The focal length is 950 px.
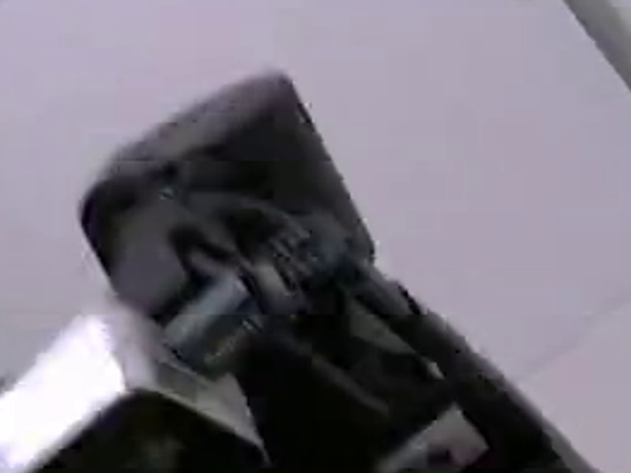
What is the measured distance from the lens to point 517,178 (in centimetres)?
92.9

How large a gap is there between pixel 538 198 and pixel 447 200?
0.089m

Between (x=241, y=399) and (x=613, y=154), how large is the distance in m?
0.819

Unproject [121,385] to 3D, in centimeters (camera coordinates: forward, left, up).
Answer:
(16.7, 3.5, -2.7)

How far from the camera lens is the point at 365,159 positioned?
2.932 ft

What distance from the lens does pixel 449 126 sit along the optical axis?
905mm

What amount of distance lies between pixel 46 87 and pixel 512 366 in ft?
1.712

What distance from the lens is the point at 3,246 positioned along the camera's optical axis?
837 millimetres

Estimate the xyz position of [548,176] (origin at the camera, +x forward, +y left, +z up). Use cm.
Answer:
(93.6, -21.5, 5.6)

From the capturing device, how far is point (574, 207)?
0.948 metres

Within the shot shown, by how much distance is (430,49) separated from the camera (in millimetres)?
888

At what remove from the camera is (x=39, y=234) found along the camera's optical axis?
0.842m

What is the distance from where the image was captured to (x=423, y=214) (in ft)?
3.005

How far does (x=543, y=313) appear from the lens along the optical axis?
3.152 ft

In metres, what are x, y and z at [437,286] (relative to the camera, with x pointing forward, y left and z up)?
(0.932, -0.113, -0.049)
